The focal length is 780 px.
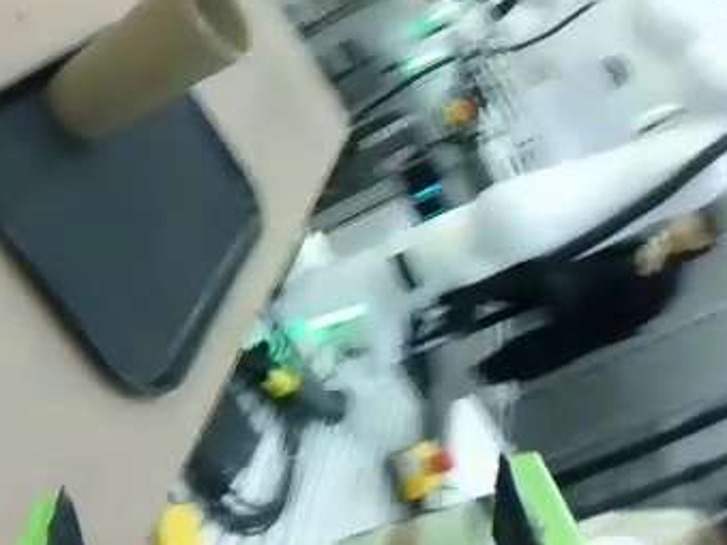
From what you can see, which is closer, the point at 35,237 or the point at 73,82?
the point at 35,237

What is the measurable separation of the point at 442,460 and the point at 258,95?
2.055 ft

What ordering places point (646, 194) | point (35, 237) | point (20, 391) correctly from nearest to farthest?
point (20, 391) < point (35, 237) < point (646, 194)

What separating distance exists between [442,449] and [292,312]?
40.1 cm

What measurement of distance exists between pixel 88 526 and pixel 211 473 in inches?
13.38

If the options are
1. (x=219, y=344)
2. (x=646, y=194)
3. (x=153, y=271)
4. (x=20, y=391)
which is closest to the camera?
(x=20, y=391)

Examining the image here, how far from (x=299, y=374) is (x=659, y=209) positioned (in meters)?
0.499

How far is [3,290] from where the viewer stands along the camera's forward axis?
0.478 meters

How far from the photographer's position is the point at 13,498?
425mm

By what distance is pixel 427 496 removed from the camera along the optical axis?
1193 mm

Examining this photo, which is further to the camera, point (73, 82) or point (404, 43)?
point (404, 43)

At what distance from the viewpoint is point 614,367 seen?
3.624 metres

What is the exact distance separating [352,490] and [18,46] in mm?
767

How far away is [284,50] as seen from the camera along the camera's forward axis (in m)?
1.090

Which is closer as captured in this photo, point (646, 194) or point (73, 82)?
point (73, 82)

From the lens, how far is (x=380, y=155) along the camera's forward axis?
2.792 metres

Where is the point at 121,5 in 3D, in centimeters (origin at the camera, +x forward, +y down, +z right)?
(73.7, -27.3, -24.6)

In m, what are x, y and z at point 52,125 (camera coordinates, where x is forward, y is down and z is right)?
(0.574, -0.115, -0.246)

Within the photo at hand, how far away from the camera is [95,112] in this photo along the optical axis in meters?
0.571

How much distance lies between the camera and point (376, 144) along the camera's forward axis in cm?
276.9

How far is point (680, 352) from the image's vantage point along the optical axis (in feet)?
11.385

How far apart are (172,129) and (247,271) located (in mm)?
159

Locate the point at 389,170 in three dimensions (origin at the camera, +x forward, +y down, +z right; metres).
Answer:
(2.816, -0.369, 0.096)
